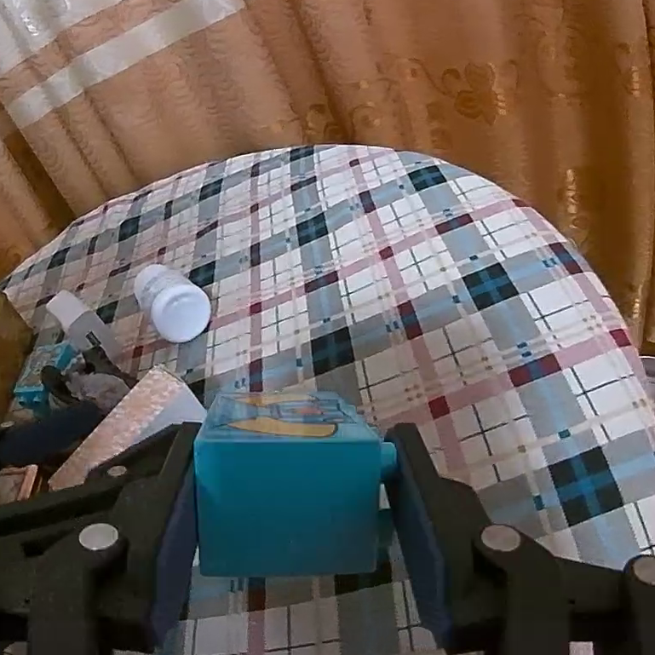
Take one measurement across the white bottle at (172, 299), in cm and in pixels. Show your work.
Physical size ≈ 3.2 cm
Opposite edges: (151, 321), (191, 281)
Apparent size = √((191 − 151)² + (321 − 281)²) = 57 px
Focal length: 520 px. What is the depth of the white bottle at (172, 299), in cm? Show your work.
Distance from the camera = focal length × physical size / apparent size = 520 × 3.2 / 57 = 29.2 cm
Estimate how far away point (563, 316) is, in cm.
20.3
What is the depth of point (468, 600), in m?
0.07
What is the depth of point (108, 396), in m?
0.25
